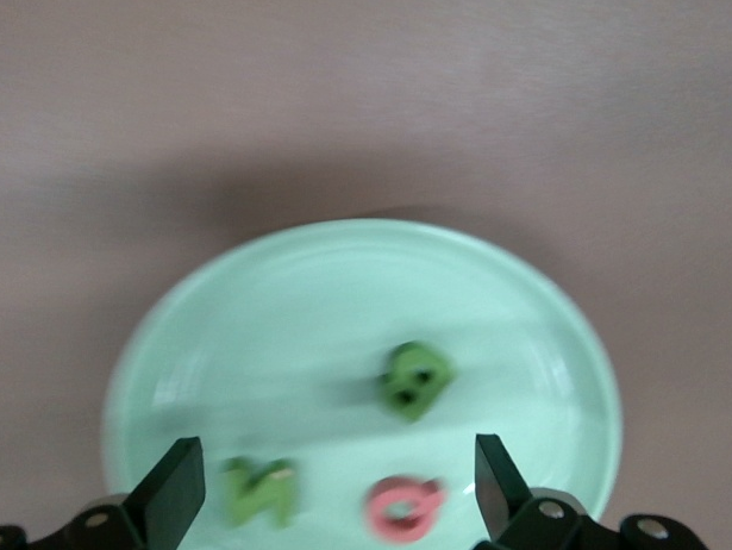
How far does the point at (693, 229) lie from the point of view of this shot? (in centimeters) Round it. Roughly 18 cm.
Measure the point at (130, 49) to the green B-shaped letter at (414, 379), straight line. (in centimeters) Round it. Just about 16 cm.
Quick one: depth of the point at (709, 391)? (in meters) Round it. Around 0.20 m.
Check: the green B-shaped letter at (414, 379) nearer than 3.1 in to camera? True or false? False
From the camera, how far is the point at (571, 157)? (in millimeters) The point at (571, 157) sits about 170 mm away.
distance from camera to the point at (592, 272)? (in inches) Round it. I'd estimate 7 in.
